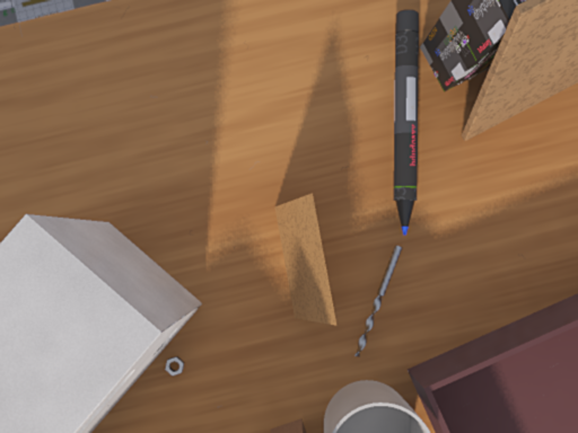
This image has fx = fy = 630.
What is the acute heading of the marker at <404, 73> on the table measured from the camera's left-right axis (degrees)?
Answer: 89 degrees
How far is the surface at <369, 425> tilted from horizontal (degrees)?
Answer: 0 degrees
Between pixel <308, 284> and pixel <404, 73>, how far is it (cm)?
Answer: 14 centimetres
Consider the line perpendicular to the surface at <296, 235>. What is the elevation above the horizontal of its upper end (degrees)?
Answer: 19 degrees
